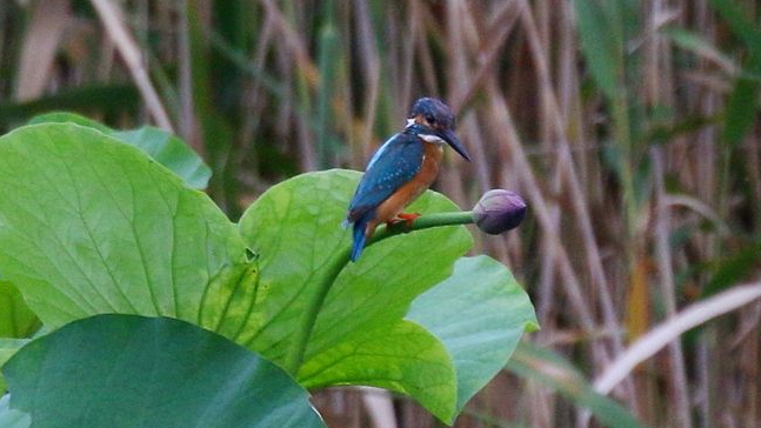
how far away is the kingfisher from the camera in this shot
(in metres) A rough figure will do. 1.20 m
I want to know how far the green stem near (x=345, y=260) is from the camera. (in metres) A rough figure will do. 1.11 m
